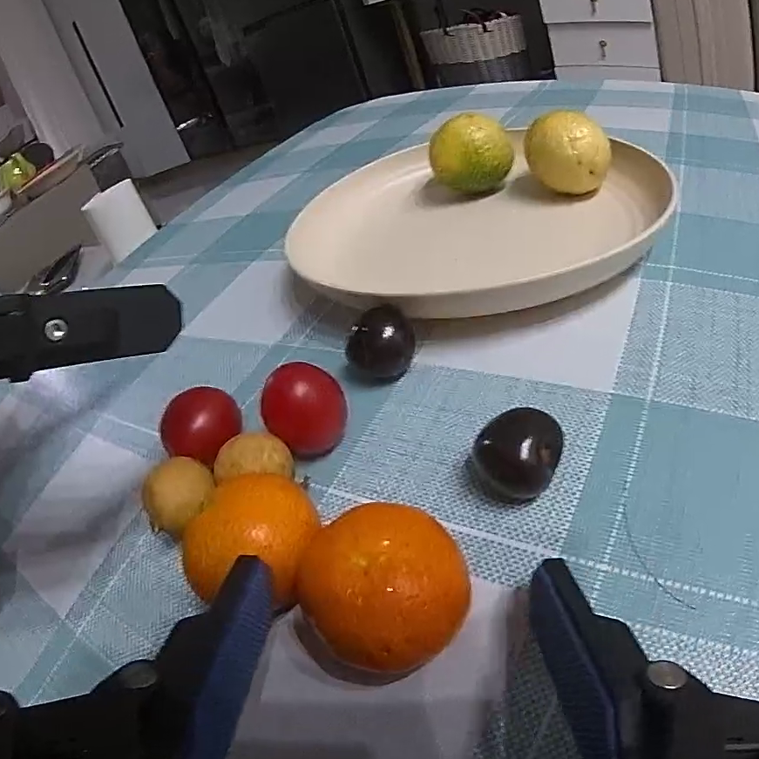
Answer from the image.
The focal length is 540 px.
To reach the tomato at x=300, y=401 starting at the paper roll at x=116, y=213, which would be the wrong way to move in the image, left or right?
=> left
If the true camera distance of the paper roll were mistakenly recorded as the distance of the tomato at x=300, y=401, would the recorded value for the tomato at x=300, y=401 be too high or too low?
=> too high
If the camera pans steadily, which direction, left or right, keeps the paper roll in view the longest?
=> left
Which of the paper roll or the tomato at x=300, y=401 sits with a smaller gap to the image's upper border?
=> the paper roll
